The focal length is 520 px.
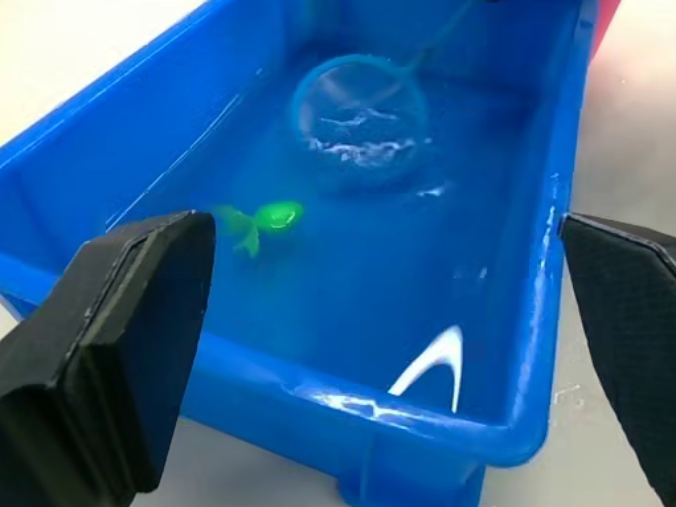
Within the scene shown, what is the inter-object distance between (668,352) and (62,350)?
74 mm

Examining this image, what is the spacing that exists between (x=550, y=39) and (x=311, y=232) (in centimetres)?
18.9

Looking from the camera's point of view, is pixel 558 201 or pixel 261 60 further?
pixel 261 60

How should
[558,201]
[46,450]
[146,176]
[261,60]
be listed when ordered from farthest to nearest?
[261,60] → [146,176] → [558,201] → [46,450]

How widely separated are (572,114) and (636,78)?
0.669 feet

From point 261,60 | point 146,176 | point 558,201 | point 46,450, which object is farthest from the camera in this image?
point 261,60

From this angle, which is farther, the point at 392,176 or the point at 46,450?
the point at 392,176

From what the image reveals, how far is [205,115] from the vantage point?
0.270m

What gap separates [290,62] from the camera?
1.089ft

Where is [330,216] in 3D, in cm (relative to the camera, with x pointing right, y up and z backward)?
(-0.4, 1.7, -24.2)

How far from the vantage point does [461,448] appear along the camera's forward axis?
0.116m

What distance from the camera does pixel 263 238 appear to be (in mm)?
232

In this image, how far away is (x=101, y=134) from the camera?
0.211m

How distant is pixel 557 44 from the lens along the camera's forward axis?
0.966 ft

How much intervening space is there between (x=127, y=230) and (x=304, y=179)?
0.183m

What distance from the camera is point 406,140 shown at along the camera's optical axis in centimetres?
26.9

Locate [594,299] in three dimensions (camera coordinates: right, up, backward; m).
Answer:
(0.044, -0.008, -0.086)

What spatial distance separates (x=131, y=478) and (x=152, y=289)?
0.081 ft

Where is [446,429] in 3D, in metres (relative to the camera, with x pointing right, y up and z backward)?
(0.025, -0.040, -0.118)

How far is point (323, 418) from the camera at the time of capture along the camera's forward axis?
13.6 cm

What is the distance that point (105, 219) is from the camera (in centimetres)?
22.1

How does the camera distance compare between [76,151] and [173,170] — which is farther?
[173,170]

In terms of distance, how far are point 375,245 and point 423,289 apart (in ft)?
0.101
